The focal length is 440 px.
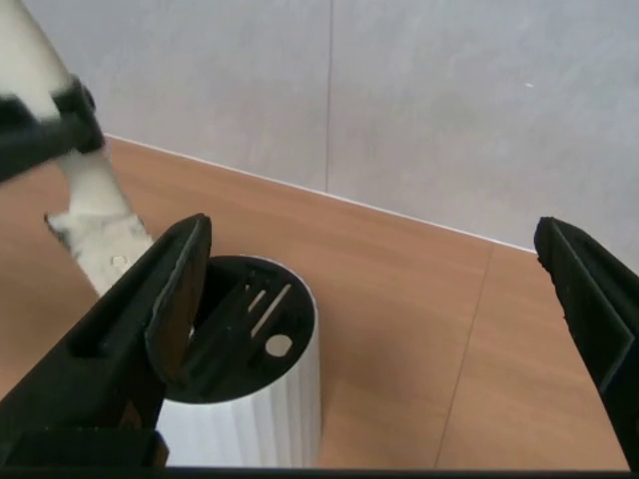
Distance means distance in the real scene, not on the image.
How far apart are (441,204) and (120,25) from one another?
2.133ft

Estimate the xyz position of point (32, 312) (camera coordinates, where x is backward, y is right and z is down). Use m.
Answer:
(-0.607, -0.383, 0.097)

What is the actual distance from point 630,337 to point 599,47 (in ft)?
1.77

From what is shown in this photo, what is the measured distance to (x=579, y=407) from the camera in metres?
0.46

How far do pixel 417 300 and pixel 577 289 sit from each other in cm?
51.5

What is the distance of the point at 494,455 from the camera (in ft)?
1.39

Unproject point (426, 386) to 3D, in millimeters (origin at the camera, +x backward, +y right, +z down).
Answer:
(-490, 123, 167)

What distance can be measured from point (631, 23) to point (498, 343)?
0.40 meters

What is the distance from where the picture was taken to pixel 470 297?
0.60m

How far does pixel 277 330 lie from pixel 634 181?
51.0cm

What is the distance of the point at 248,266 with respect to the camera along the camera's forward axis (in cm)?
36.5

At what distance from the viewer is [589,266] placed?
0.313 ft

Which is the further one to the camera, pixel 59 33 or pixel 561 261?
pixel 59 33

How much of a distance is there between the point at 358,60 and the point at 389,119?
9.5cm

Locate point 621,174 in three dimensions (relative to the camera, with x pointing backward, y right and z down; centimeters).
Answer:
(-54.2, 39.2, -8.4)

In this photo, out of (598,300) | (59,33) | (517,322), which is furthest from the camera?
(59,33)

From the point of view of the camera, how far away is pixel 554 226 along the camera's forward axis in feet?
0.36

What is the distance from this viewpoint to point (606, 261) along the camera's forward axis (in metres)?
0.10

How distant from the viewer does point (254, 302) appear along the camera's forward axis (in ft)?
1.10

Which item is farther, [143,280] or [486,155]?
[486,155]

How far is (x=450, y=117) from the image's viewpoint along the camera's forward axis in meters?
0.61

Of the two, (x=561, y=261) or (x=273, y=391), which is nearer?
(x=561, y=261)

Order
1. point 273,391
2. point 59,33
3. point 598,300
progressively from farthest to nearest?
1. point 59,33
2. point 273,391
3. point 598,300
